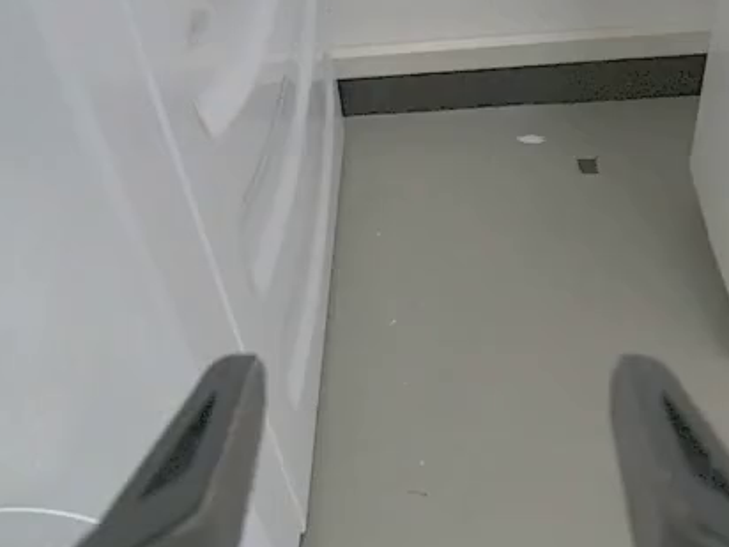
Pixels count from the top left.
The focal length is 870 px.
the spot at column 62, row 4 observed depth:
247 millimeters
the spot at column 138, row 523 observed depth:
84 millimeters
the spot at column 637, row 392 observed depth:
101 millimeters
